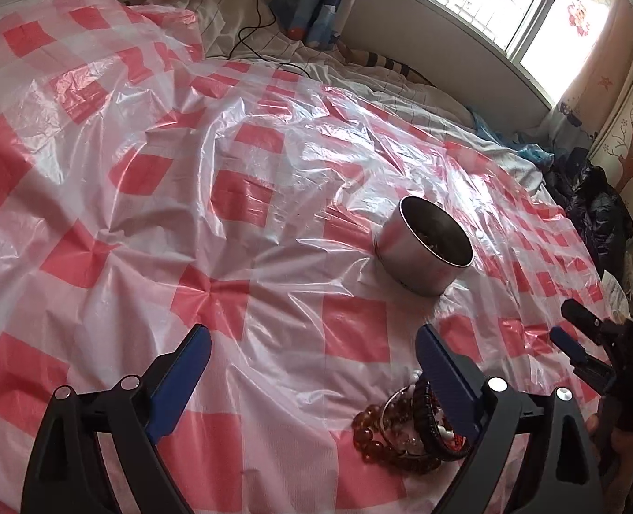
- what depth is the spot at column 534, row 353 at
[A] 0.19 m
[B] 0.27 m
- B
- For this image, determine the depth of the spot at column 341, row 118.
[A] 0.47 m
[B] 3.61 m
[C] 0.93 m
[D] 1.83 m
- A
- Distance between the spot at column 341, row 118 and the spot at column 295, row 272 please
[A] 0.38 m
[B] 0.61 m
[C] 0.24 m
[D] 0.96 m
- A
